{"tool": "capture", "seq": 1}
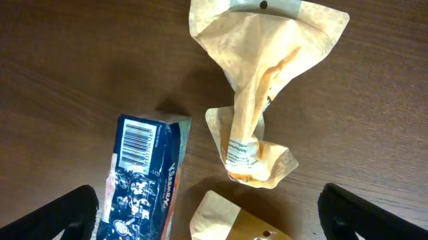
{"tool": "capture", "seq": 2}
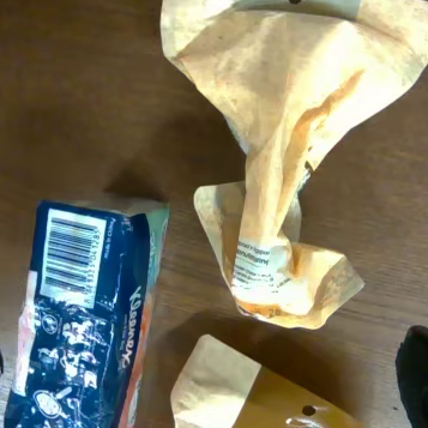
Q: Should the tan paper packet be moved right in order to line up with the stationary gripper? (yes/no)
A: no
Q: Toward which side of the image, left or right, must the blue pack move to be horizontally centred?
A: right
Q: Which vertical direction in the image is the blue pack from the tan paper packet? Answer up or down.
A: down
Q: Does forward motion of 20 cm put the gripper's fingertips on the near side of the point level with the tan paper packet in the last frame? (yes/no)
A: no
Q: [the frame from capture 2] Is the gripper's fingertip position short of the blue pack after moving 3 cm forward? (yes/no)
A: yes
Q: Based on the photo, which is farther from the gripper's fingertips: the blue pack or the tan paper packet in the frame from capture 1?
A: the tan paper packet
